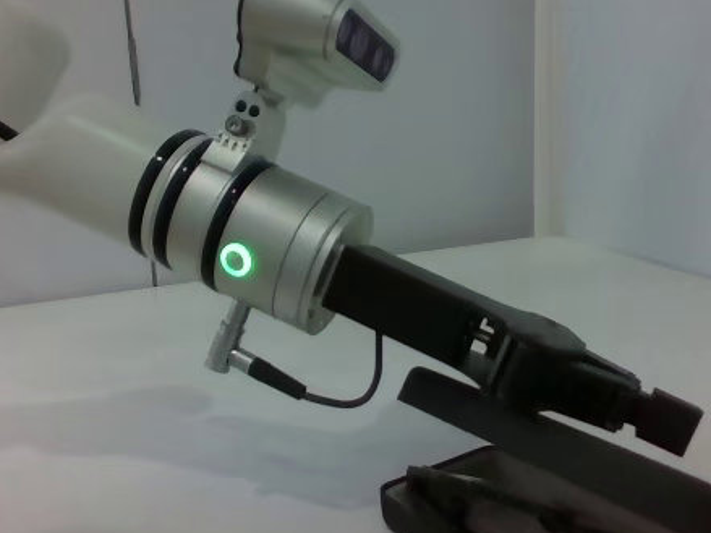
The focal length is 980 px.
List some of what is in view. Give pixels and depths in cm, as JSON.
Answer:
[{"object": "tray", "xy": [441, 522], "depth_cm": 40.3}]

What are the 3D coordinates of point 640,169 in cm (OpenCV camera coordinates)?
(23.7, -8.1, 81.7)

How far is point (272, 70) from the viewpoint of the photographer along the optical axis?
1.303 ft

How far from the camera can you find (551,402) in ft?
1.199

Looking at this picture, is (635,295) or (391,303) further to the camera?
(635,295)

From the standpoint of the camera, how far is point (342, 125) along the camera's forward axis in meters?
0.855

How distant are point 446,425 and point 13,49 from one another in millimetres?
286

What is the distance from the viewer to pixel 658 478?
1.159 feet

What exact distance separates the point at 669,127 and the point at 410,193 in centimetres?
23.9

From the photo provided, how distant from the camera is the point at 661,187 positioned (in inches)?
31.31

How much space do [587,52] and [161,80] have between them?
0.365 metres

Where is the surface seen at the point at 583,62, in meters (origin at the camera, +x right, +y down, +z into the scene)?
(0.200, -0.179, 0.859)

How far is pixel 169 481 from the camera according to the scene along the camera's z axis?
1.551 feet

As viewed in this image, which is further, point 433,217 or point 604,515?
point 433,217

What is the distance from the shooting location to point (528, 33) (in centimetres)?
90.5

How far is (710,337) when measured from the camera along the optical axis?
0.637 m

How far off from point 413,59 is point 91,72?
27.9 cm

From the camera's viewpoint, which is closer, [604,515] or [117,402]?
[604,515]
